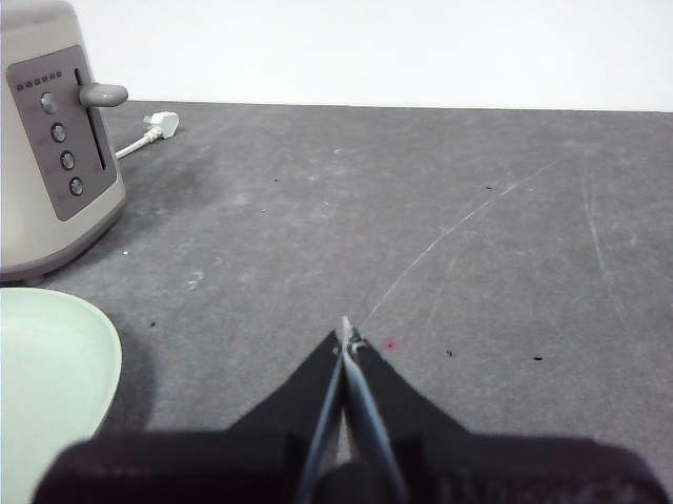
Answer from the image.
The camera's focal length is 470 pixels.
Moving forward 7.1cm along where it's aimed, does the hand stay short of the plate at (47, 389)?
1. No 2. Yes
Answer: 2. Yes
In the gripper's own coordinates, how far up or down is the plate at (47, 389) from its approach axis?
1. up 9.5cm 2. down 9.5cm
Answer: 2. down 9.5cm
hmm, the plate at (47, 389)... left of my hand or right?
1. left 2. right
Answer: 1. left
